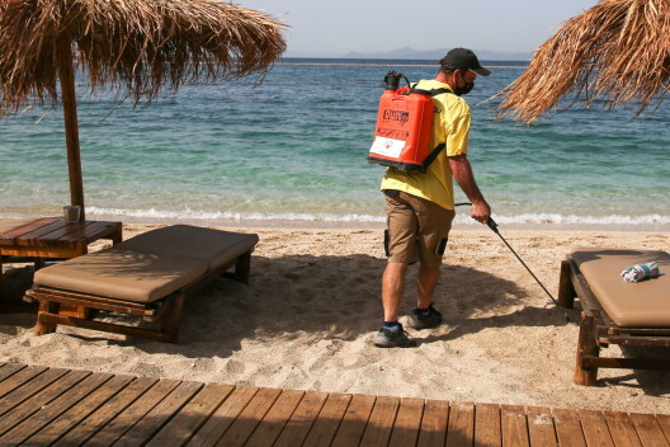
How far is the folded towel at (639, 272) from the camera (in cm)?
364.8
